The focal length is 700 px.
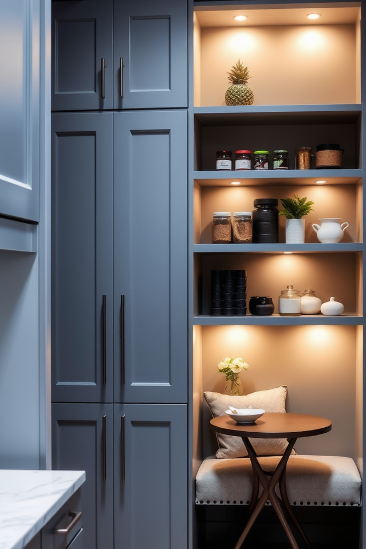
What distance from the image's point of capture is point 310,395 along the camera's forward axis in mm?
3704

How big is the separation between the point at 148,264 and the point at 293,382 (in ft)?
3.50

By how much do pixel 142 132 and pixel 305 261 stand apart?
1085mm

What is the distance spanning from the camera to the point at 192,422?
10.6ft

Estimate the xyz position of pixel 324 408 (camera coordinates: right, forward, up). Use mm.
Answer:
(747, 3688, -707)

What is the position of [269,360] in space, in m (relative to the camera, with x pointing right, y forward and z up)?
(0.46, 3.73, -0.46)

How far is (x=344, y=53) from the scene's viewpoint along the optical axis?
145 inches

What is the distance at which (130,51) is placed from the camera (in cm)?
334

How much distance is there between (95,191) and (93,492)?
4.63 feet

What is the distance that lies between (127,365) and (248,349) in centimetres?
77

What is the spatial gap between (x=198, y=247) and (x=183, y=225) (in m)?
0.13

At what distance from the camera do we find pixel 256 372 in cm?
374

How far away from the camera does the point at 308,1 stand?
131 inches

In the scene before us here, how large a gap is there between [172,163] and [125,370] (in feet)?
3.24

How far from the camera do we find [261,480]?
3.25 meters

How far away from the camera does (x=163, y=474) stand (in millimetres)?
3217

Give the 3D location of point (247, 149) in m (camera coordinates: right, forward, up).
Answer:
(0.34, 3.73, 0.66)

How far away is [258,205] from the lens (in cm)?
347
